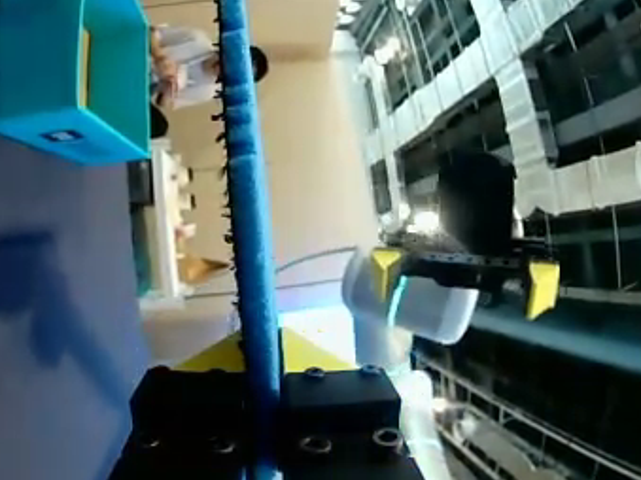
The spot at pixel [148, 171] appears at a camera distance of 68.9 in.
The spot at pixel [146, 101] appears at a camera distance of 27.5 in.
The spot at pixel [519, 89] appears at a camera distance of 168.5 in.
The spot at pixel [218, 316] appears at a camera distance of 89.1 in.
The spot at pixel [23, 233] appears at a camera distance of 17.3 in.
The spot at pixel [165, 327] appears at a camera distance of 85.4 in.
